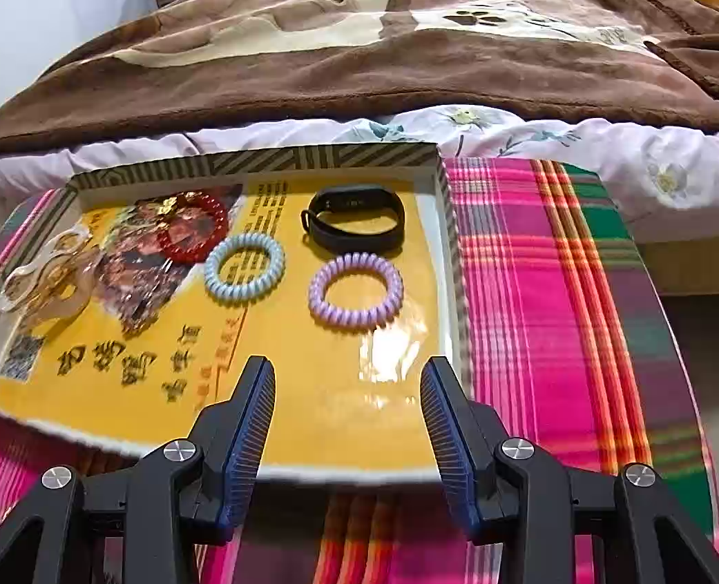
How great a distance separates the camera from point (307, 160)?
30.4 cm

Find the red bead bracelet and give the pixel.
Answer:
[192,233]

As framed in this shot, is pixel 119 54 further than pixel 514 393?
Yes

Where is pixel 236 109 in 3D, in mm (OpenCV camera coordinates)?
(-160, -236, 501)

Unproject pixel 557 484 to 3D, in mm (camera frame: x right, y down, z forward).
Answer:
(37, 37, 68)

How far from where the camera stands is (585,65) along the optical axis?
598 millimetres

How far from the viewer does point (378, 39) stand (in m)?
0.66

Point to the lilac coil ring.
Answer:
[356,291]

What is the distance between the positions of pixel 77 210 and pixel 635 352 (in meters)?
0.45

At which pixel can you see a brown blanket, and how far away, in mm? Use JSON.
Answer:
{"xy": [382, 41], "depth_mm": 632}

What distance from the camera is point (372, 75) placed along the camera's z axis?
554 millimetres

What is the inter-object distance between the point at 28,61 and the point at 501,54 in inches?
64.90

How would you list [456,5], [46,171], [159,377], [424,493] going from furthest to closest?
[456,5] → [46,171] → [159,377] → [424,493]

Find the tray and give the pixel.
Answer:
[448,241]

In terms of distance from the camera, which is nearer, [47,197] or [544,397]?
[544,397]

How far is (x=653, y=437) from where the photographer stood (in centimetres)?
17.2

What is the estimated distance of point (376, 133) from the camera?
45.1 centimetres

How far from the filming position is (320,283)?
0.799 feet

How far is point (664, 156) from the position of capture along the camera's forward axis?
42.7 centimetres

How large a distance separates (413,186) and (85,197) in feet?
0.98

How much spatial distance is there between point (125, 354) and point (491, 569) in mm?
228

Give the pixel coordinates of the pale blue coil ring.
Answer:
[244, 269]

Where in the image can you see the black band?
[354, 217]
